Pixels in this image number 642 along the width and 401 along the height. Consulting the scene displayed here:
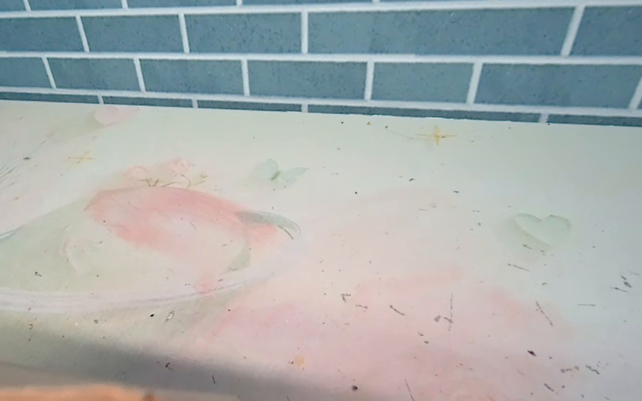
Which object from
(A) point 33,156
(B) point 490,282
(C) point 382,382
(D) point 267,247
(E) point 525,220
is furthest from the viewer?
(A) point 33,156

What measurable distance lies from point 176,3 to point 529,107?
0.353 metres

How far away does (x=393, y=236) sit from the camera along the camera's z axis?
353 millimetres

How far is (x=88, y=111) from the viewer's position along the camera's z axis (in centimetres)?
52.5

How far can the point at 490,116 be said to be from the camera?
505 mm

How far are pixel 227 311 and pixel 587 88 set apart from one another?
0.375 metres

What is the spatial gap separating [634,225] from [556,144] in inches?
4.29

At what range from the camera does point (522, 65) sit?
1.574 feet

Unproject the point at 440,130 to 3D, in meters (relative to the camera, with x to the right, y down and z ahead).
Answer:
(0.104, -0.057, 0.479)

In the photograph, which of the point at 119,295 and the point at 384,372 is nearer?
the point at 384,372

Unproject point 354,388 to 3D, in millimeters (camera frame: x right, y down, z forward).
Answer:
(17, 93, 247)

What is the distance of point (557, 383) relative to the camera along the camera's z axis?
25.8cm

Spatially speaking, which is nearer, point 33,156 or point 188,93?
point 33,156

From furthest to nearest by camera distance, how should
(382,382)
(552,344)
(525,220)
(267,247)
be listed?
(525,220)
(267,247)
(552,344)
(382,382)

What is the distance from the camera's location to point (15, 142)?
0.469m

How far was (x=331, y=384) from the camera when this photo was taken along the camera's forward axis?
0.248 m

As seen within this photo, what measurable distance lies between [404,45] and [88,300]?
35.6 centimetres

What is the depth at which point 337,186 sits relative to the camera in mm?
404

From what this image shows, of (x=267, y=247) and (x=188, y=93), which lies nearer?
(x=267, y=247)

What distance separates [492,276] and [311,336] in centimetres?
12.3

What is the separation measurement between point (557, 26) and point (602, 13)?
0.030 meters

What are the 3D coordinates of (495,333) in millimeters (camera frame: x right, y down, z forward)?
(95, 71, 283)

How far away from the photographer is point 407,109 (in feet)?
1.686
